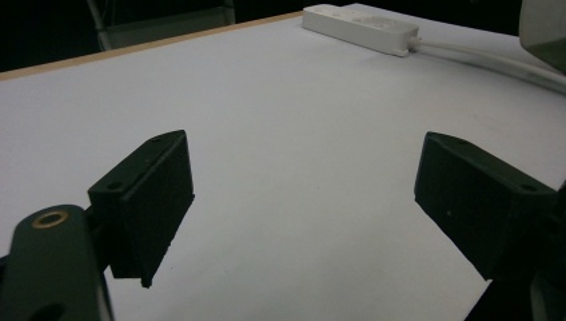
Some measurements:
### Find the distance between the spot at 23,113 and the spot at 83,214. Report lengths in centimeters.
34.3 centimeters

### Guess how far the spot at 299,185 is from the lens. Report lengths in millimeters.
224 millimeters

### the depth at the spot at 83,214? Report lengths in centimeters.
6.9 centimeters

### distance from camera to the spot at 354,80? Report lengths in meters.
0.369 meters

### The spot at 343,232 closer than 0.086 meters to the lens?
no

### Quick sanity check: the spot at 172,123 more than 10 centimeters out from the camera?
yes

